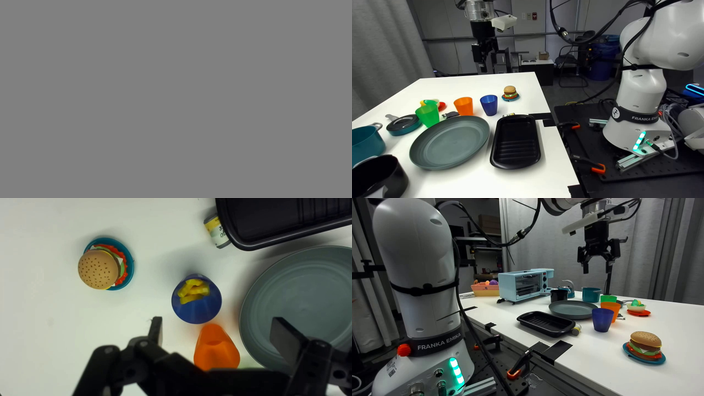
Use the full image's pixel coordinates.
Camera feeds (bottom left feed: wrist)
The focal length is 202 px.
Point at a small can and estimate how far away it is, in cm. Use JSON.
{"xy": [217, 231], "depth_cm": 32.3}
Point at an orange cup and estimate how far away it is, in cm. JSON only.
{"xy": [215, 349], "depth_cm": 41.8}
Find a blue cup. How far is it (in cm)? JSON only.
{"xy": [199, 311], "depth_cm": 35.6}
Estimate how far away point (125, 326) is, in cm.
43.4
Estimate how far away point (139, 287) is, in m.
0.398
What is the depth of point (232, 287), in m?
0.382
